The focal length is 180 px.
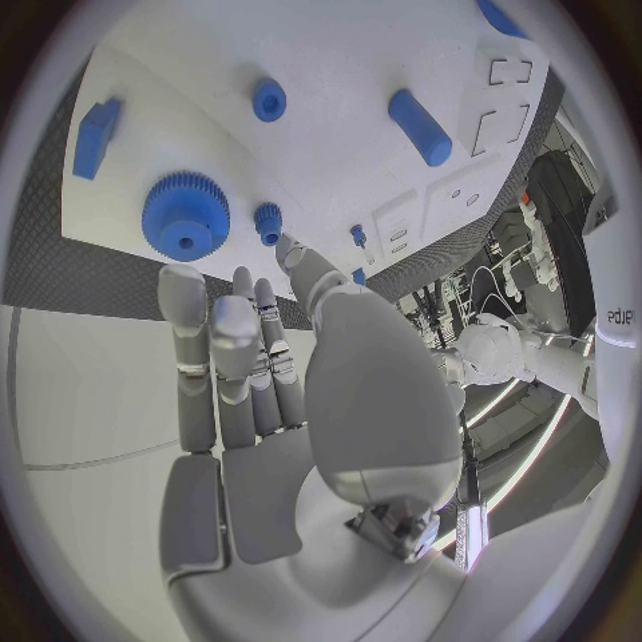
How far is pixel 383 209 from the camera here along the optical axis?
0.169 meters

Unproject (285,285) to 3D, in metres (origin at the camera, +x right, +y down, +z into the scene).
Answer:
(-0.042, -0.041, 0.254)

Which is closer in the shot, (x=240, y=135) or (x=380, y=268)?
(x=240, y=135)

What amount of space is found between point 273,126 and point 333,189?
0.069m

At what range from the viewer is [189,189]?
0.077 m

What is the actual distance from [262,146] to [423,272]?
49.5cm

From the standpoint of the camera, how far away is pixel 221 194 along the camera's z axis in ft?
0.321

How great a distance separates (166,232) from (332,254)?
0.185 meters

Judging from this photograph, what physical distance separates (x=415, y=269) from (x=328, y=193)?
1.180 ft

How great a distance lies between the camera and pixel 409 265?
14.26 inches

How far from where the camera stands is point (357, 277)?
29.0 centimetres

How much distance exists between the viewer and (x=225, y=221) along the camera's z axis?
4.29 inches

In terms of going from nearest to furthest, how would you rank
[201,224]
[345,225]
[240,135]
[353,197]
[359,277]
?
[240,135]
[201,224]
[353,197]
[345,225]
[359,277]

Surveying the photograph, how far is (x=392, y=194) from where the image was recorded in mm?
155

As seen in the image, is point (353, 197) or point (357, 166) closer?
point (357, 166)

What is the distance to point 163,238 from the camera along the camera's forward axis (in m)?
0.084

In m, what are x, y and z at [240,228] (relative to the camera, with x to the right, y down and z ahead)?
(-0.062, -0.063, 0.135)

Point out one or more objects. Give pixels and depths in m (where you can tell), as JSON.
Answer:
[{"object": "small blue gear", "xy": [268, 218], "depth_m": 0.121}, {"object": "blue block", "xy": [96, 134]}, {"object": "large blue gear", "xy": [186, 216], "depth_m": 0.084}]
